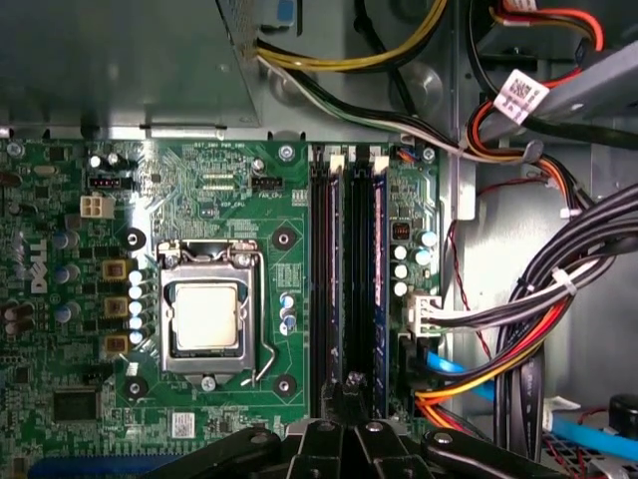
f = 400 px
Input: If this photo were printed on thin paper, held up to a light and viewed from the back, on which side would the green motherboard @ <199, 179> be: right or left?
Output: right
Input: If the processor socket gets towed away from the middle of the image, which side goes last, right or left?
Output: right
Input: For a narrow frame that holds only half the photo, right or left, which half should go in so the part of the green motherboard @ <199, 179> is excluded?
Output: right
